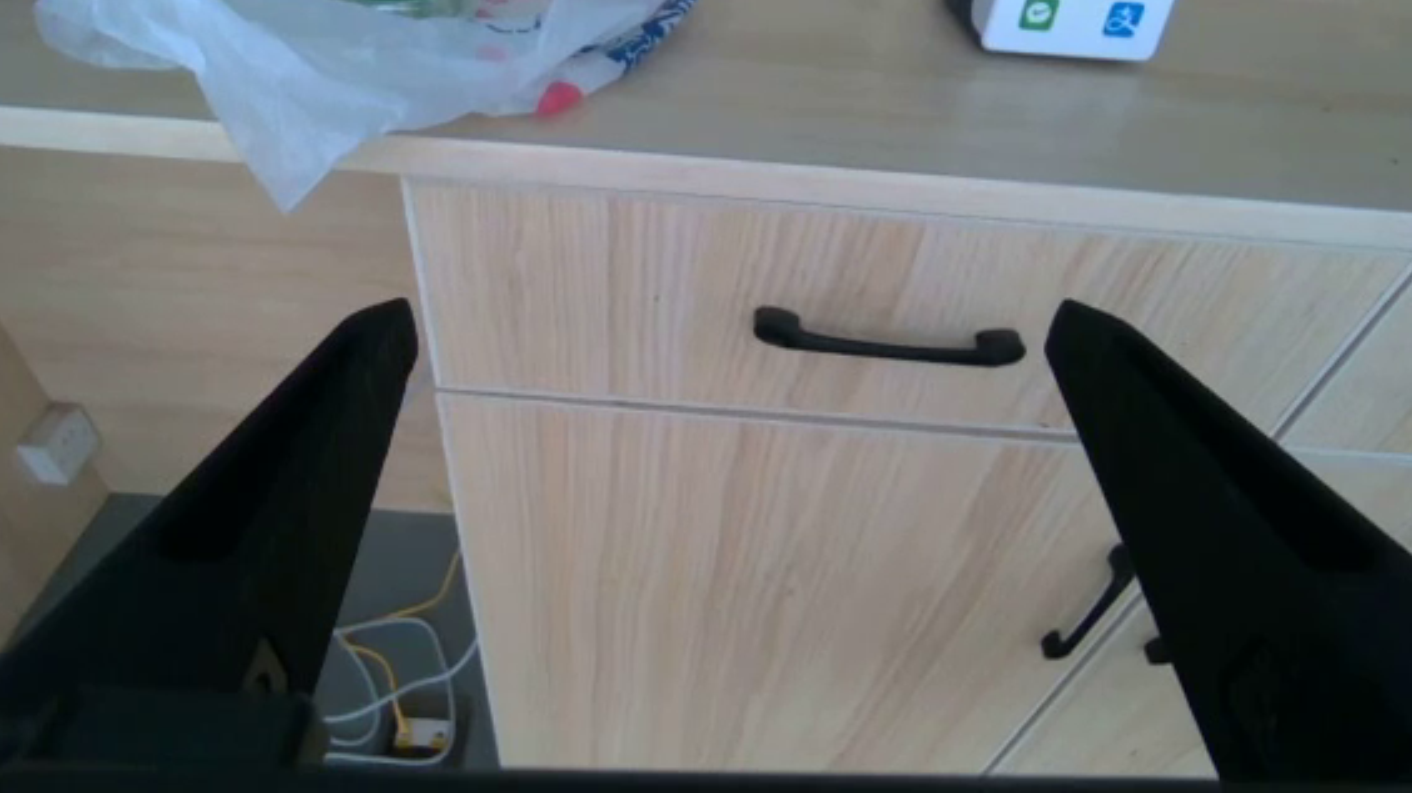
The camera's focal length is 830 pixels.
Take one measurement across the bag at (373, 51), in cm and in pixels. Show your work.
Actual size ≈ 22.7 cm
Edges: (61, 51), (649, 51)
Size in the image = 649 - 61 = 588 px
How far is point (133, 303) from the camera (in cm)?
99.6
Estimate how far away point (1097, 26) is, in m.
0.424
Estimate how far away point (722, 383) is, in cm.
41.9
